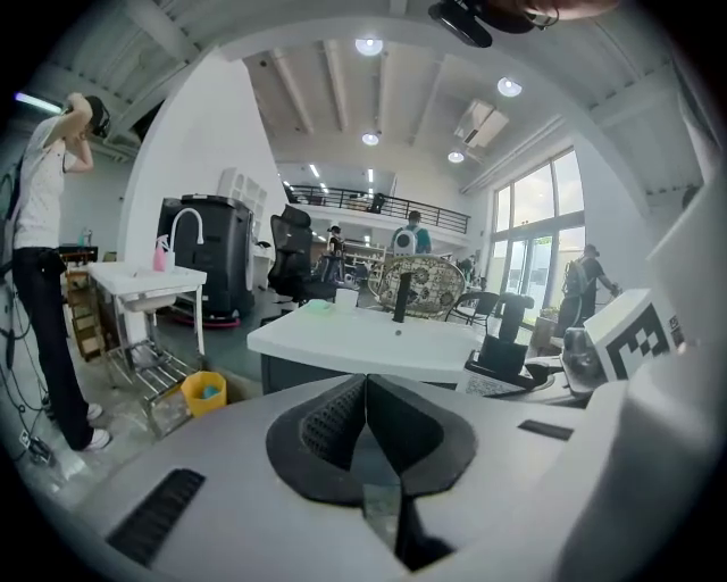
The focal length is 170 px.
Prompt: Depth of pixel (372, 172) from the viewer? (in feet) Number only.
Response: 17.4

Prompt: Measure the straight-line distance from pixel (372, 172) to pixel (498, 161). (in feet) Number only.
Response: 13.2

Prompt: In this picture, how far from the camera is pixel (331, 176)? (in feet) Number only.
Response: 17.9

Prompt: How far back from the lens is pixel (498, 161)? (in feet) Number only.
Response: 11.2

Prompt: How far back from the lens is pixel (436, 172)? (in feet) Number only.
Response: 16.6

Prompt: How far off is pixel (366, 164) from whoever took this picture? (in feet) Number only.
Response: 16.6

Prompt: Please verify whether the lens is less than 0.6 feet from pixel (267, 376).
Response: No

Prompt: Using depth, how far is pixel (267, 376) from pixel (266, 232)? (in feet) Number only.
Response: 11.7

